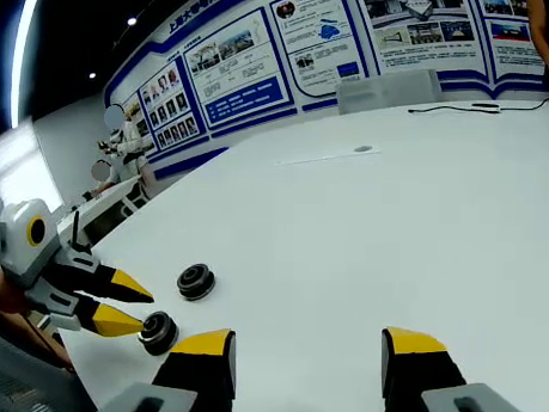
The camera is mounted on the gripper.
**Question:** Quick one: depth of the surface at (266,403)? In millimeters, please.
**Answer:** About 127 millimeters.

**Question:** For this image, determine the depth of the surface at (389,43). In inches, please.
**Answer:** About 61.8 inches.

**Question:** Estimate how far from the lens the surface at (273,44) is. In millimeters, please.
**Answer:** About 2005 millimeters.

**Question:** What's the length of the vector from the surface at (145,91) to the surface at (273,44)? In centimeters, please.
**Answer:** About 202.5 centimeters.

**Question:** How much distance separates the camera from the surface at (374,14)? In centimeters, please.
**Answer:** About 148.3 centimeters.

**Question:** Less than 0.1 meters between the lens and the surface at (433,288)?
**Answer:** No.

